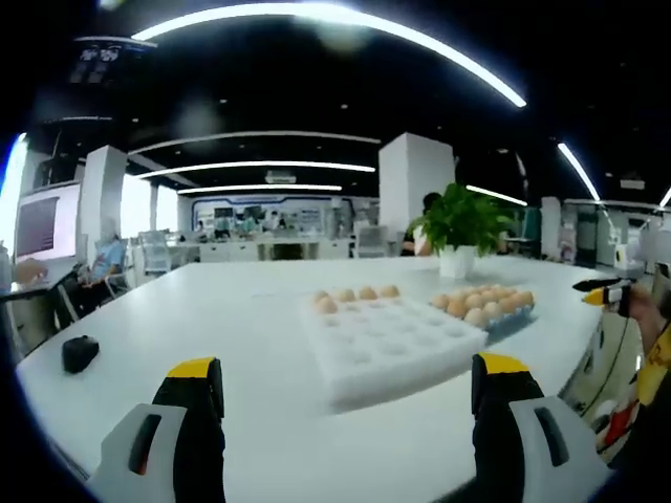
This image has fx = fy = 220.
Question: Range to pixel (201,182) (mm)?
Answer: About 4501 mm from the camera.

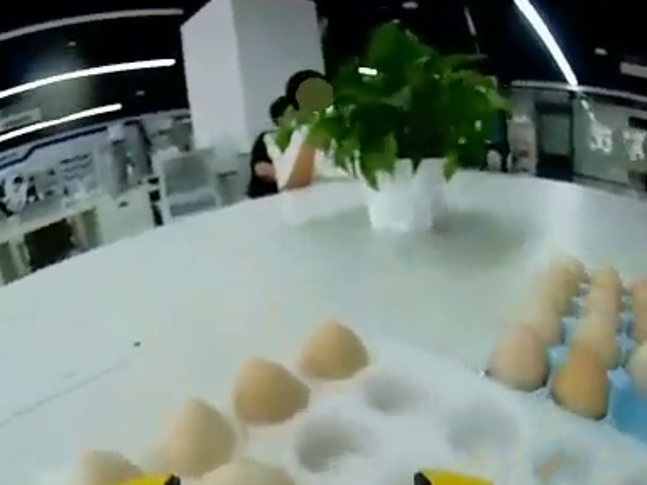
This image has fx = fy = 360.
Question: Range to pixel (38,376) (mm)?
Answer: About 259 mm from the camera.

